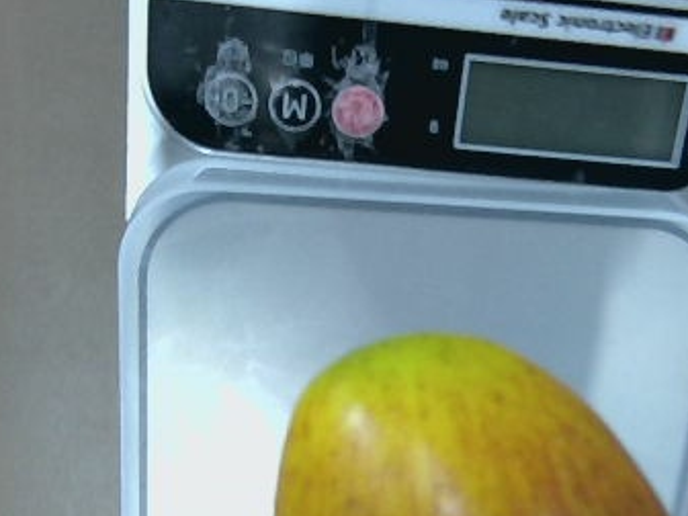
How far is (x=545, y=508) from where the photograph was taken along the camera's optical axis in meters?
0.122

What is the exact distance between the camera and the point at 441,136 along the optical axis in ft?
0.709

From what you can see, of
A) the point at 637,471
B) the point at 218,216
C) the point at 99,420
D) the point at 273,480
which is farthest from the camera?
the point at 99,420

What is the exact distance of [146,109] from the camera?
21.3cm

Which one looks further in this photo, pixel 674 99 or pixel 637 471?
pixel 674 99

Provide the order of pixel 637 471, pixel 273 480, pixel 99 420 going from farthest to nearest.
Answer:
1. pixel 99 420
2. pixel 273 480
3. pixel 637 471

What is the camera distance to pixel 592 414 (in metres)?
0.143

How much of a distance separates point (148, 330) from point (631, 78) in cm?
12.3

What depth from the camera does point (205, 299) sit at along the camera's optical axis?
212mm

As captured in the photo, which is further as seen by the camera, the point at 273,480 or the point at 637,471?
the point at 273,480

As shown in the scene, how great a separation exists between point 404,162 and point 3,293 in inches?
4.27

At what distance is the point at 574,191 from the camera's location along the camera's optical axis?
21.8 cm

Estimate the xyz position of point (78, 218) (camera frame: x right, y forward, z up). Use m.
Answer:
(-0.066, 0.239, 0.010)

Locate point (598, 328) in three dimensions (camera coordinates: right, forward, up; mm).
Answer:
(59, 219, -16)

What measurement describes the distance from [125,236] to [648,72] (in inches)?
4.80

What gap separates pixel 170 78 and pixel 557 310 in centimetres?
10.1

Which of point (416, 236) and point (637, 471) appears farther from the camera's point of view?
point (416, 236)

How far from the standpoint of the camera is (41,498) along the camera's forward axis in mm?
262

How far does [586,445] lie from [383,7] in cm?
11.2

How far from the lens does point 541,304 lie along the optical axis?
21.7 cm

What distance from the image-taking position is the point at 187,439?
0.223 m

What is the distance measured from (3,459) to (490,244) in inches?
5.71

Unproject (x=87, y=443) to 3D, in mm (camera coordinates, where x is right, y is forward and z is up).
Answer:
(-69, 258, -50)
